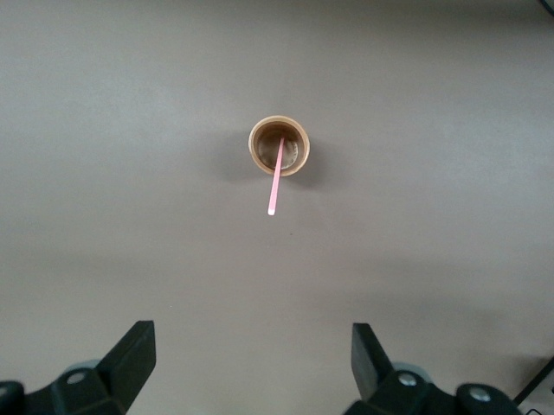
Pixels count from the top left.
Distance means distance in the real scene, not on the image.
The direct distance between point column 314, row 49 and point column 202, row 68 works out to 190 millimeters.
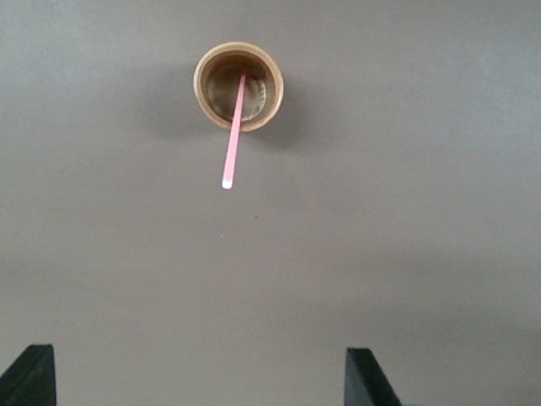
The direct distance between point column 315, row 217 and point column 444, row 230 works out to 156 millimeters.
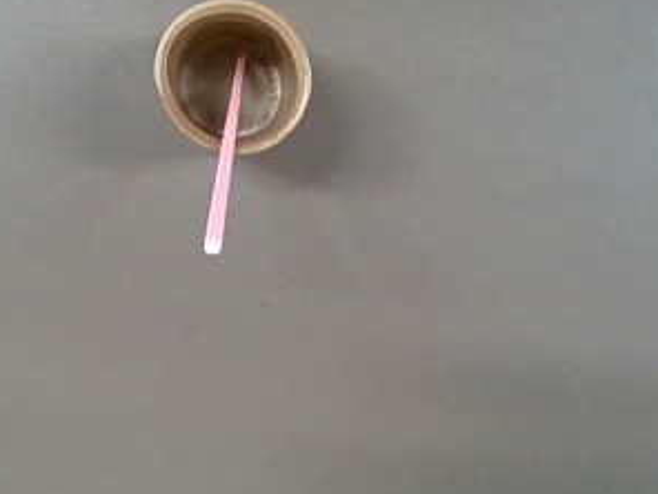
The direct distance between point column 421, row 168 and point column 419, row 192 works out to 17 millimeters.
